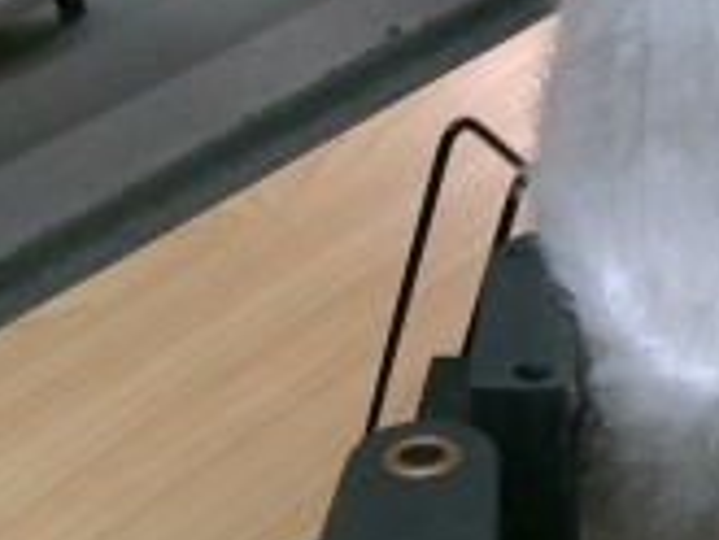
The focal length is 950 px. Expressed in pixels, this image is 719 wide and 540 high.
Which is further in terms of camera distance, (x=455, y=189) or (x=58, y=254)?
(x=58, y=254)

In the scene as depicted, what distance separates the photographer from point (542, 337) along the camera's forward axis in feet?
0.269

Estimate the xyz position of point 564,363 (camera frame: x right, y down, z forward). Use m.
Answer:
(0.017, 0.008, 0.078)

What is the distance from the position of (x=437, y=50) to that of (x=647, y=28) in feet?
5.310

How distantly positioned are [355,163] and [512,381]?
43.6cm

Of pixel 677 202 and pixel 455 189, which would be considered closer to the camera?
pixel 677 202

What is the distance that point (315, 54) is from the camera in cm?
163.8

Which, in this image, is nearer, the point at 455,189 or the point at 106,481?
the point at 106,481

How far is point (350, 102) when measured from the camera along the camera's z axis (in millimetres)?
1560

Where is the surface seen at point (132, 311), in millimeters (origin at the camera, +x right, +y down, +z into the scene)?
(-101, 19, 470)

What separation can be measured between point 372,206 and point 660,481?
39.8cm

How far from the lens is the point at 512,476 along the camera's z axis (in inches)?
3.00

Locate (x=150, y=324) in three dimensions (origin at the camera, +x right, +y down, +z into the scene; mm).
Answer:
(-92, 25, 461)

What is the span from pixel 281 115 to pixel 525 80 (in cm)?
105.1

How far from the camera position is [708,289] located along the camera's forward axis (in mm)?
87

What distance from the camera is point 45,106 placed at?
169.2 cm

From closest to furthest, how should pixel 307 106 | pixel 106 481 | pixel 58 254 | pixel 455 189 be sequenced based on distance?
pixel 106 481
pixel 455 189
pixel 58 254
pixel 307 106

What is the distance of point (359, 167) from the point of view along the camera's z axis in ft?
1.650

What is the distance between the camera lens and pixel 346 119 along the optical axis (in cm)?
151.8

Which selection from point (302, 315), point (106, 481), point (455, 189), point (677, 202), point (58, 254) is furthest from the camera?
point (58, 254)

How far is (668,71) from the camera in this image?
83 mm

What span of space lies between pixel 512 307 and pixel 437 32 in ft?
5.301
